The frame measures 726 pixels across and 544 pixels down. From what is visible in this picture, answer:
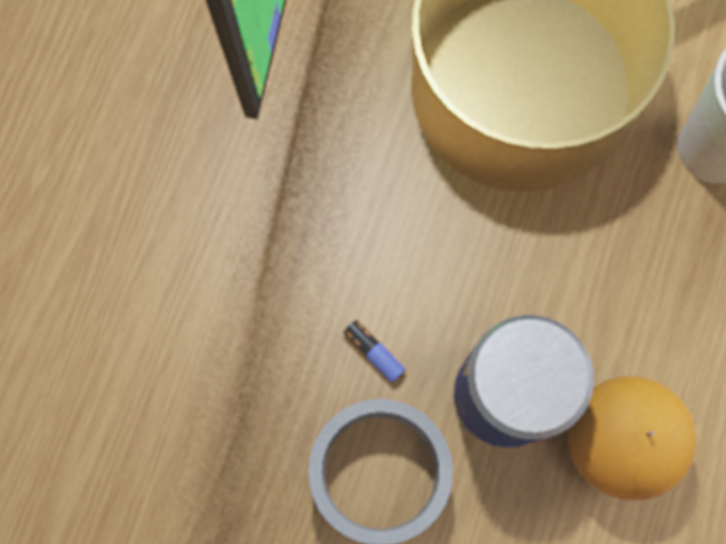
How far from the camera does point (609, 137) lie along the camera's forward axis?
602 millimetres

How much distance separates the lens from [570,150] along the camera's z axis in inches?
23.44

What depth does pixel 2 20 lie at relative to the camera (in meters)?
0.716

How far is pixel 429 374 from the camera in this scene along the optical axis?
2.125ft

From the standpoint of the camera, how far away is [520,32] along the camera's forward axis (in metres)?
0.705

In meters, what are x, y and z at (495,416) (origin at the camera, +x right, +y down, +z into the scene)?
(0.077, 0.084, 0.531)

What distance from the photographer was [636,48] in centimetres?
67.0

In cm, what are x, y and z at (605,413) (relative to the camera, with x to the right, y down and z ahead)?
(15.2, 8.9, 57.4)

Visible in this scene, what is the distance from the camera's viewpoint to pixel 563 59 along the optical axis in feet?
2.294

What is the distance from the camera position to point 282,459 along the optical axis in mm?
635

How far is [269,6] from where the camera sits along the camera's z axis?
1.651 feet

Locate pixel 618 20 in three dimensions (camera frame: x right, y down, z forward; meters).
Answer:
(0.187, -0.184, 0.682)
